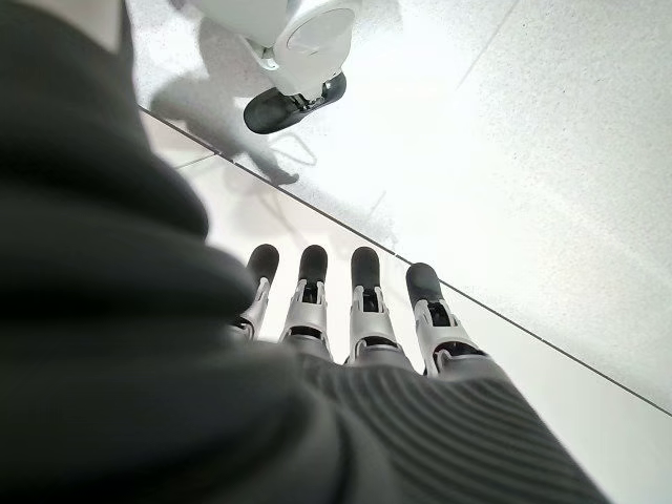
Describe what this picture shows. A robotic hand with grey, black-tipped fingers is seen from its wrist above a pale tiled floor, with a white robot part with a black end near the top and a blurry black ridged shape on the left.
What's the depth of the pale floor at [546, 158] in this frame? 0.605 m
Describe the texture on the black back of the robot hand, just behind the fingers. It is covered in fine, curved parallel ridges.
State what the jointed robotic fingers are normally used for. They are normally used for gripping and handling objects.
